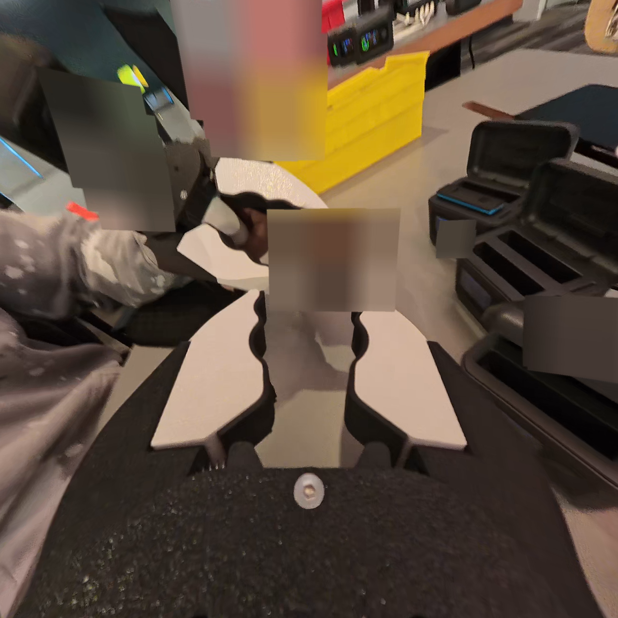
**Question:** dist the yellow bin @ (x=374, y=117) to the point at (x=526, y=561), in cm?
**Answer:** Approx. 48.1 centimetres

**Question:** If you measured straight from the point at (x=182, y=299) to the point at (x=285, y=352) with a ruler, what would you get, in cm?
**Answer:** Approx. 18.5 centimetres

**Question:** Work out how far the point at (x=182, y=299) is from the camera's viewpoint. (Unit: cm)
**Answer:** Approx. 35.0 centimetres

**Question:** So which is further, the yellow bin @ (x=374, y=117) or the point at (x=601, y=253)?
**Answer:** The yellow bin @ (x=374, y=117)

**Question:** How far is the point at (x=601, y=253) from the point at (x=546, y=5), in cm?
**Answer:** Approx. 469.1 centimetres

